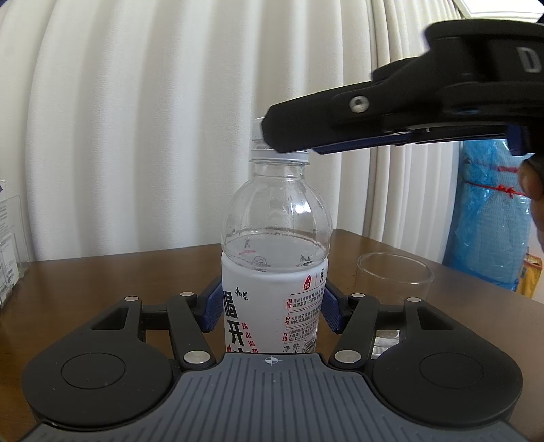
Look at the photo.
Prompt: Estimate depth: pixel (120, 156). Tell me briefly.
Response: Seen from the camera, pixel (120, 156) lies at a depth of 0.40 metres.

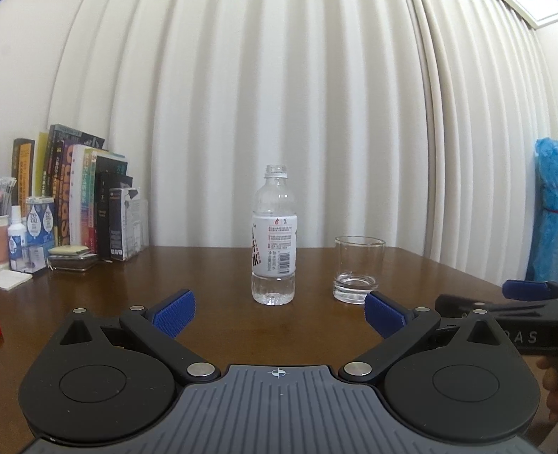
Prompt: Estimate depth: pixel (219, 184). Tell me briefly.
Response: Seen from the camera, pixel (219, 184) lies at a depth of 0.71 metres.

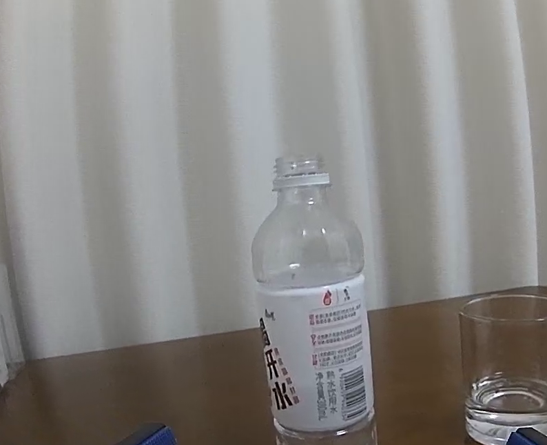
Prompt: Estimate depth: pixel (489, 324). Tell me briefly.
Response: Seen from the camera, pixel (489, 324) lies at a depth of 0.27 metres.

